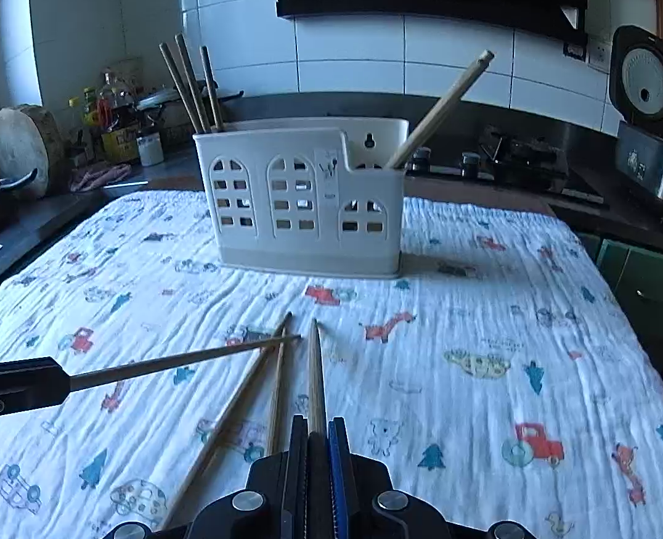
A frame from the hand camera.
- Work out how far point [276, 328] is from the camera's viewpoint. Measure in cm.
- 29.4 cm
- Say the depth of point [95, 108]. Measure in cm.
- 91.1 cm
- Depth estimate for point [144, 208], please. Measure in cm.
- 58.1 cm
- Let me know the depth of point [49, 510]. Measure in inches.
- 5.9 in
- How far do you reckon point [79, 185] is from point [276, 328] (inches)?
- 32.3 in
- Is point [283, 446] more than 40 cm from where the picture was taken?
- no
